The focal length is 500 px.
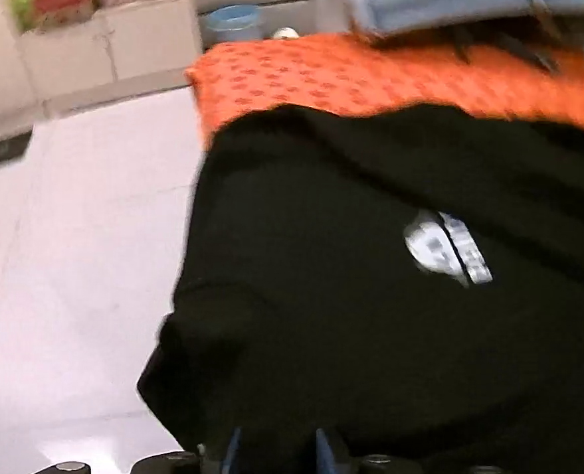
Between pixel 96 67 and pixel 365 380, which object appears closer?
pixel 365 380

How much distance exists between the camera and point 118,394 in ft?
3.499

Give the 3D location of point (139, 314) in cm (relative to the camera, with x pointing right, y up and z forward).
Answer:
(-39.3, -19.3, 124.1)

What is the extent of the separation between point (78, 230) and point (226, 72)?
4.138ft

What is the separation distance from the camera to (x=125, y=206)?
1.583m

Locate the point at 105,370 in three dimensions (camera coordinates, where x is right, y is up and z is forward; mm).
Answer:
(-451, -311, 1118)

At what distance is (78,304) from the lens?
127.8cm

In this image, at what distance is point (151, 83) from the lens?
219.6 cm

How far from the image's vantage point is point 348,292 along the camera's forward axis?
0.228 metres

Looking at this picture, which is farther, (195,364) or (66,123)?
(66,123)

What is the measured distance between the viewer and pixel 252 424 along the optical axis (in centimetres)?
17.9

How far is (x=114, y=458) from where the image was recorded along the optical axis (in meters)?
0.947

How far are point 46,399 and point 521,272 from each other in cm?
114.9

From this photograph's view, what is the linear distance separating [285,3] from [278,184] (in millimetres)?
2426

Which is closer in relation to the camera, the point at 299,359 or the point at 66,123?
the point at 299,359

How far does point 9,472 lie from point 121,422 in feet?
1.001

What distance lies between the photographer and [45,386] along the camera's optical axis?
3.560 ft

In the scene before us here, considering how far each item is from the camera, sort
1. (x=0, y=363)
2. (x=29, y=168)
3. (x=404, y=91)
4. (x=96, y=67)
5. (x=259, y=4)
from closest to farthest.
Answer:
(x=404, y=91) → (x=0, y=363) → (x=29, y=168) → (x=96, y=67) → (x=259, y=4)

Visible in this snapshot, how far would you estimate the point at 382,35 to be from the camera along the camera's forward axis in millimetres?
441

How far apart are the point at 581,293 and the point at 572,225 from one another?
0.148 feet

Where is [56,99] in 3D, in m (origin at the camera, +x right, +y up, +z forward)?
(-1.091, 0.685, 2.126)

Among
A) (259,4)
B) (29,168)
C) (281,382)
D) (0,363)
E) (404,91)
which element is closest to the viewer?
(281,382)

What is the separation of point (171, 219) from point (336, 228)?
1.312 metres
